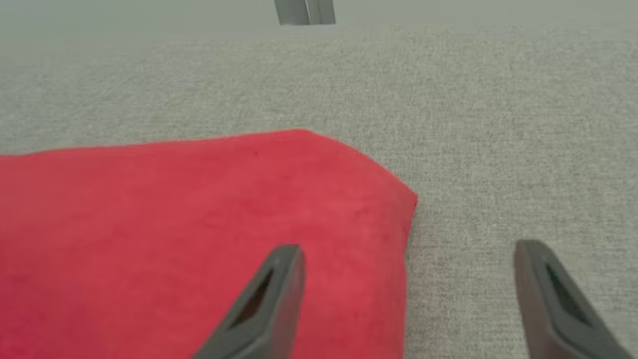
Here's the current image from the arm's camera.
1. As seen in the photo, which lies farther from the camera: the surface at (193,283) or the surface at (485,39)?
The surface at (485,39)
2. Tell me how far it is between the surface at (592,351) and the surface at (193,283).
Approx. 0.091 metres
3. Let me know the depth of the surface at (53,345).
Approx. 0.125 metres
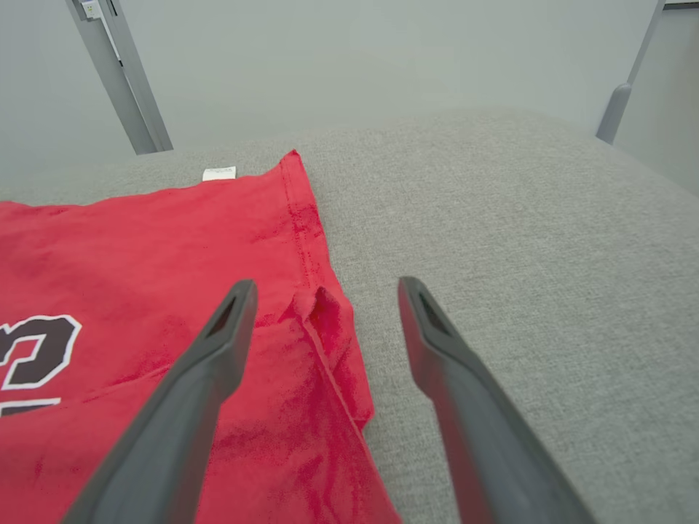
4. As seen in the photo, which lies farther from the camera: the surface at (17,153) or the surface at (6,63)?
The surface at (17,153)
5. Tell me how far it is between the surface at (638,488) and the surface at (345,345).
Approx. 0.119 metres
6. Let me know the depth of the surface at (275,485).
Approx. 0.125 metres
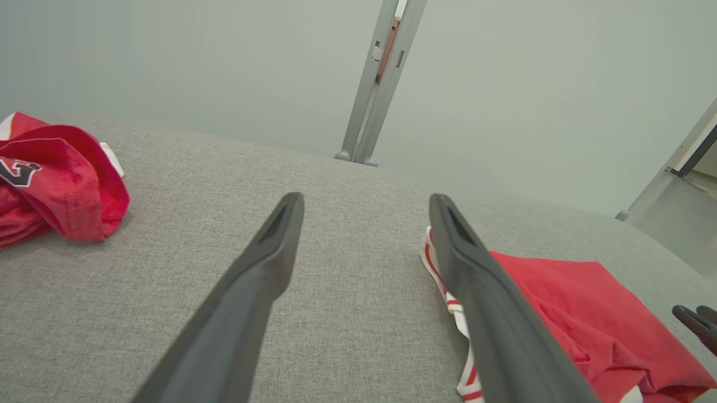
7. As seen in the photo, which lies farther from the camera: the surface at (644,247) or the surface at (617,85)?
The surface at (617,85)
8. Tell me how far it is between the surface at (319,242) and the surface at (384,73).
Approx. 0.523 metres
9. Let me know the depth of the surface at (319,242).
Approx. 0.279 metres
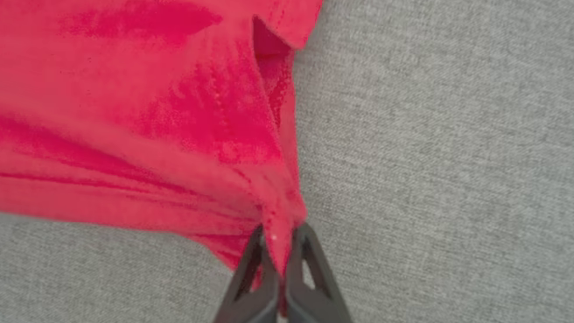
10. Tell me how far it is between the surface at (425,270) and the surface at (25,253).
Approx. 0.147 metres
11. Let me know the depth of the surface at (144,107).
Approx. 0.149 metres
